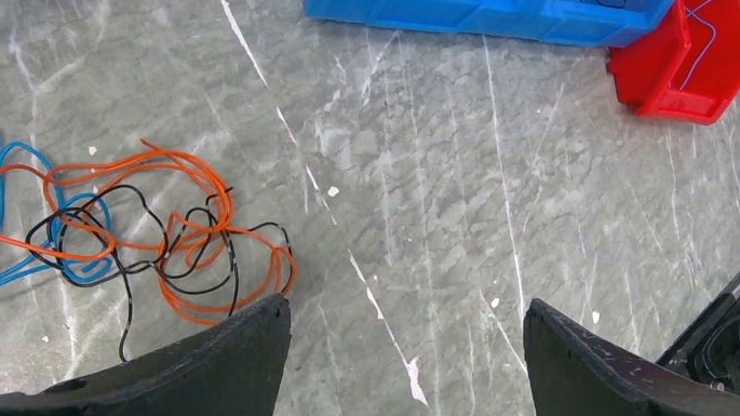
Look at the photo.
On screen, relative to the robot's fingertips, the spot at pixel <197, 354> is lower.
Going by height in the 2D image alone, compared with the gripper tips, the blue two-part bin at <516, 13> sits higher.
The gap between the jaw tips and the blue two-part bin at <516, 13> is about 265 mm.
